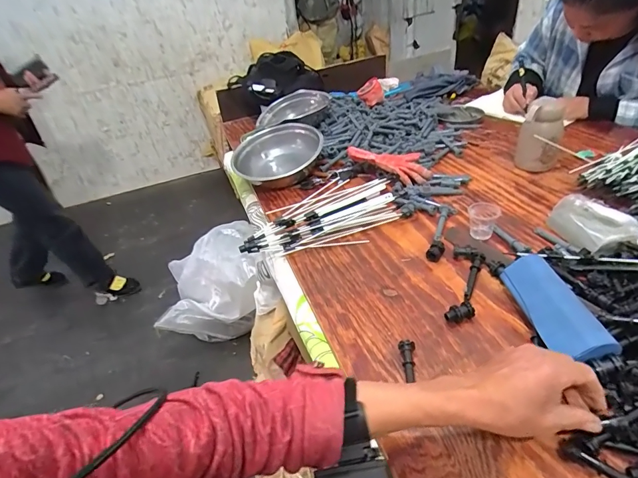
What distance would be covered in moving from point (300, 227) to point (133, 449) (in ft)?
1.661

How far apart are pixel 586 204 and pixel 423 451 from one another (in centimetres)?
47.5

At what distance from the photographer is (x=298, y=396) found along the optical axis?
35.6cm

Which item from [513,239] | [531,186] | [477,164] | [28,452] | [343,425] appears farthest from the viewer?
[477,164]

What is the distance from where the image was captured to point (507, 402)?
1.105 feet

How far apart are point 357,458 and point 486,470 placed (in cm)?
13.4

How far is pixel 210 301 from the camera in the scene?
1485mm

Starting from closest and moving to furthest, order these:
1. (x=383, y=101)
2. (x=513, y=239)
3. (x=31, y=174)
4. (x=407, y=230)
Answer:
(x=513, y=239), (x=407, y=230), (x=383, y=101), (x=31, y=174)

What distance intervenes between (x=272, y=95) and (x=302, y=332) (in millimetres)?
947

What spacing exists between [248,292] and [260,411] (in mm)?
1056

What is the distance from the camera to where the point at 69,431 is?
0.249 m

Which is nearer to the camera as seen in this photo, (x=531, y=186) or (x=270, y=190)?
(x=531, y=186)

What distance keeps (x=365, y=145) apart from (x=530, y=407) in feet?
2.628

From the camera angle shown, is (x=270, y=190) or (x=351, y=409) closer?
(x=351, y=409)

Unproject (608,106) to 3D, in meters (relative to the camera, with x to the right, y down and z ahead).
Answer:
(0.831, -0.380, 1.098)

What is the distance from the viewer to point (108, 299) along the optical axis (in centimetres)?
205.1

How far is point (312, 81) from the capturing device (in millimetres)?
1327

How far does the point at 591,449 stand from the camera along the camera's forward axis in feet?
1.195

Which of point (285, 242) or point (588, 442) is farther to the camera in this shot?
point (285, 242)

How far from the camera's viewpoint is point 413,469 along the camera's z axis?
38.5cm

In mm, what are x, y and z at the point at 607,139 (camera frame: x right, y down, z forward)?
(747, -259, 990)

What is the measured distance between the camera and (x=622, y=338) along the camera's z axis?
17.42 inches

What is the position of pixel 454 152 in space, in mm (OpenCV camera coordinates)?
(346, -221, 975)
